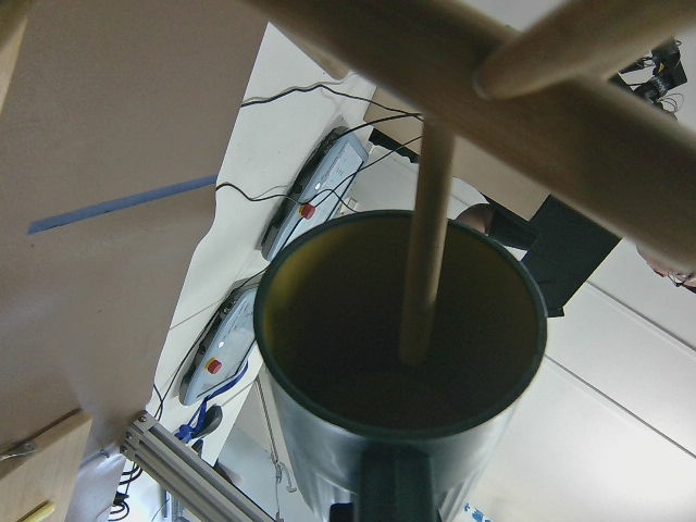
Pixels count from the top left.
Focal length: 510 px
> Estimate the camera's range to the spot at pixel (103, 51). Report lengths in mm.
307 mm.
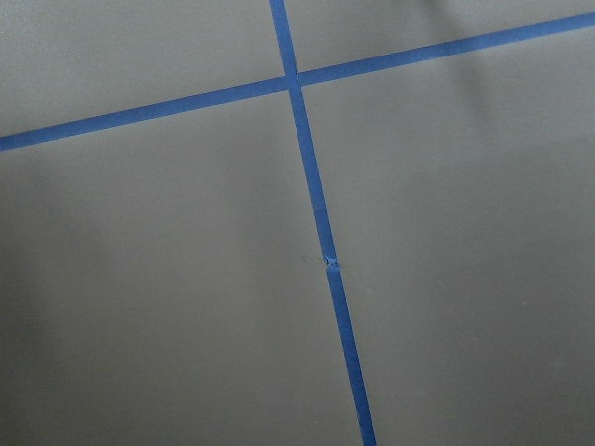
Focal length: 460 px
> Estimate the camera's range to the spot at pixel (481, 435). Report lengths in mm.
345 mm.
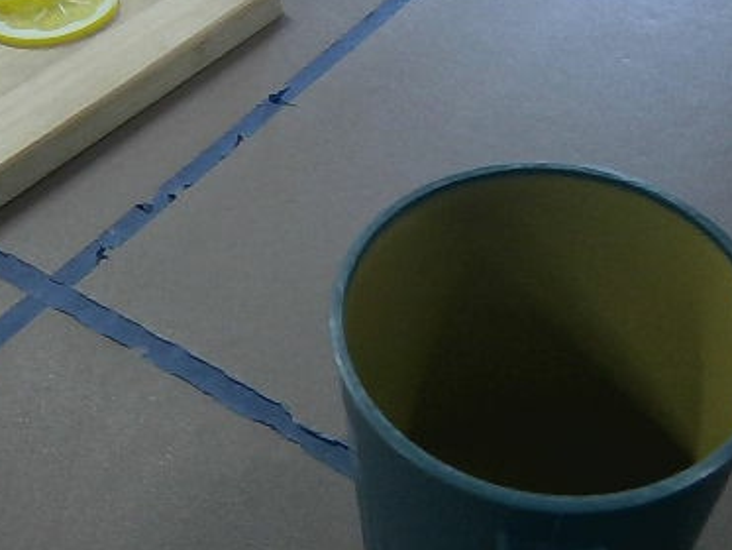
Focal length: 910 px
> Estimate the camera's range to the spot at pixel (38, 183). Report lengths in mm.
350 mm.
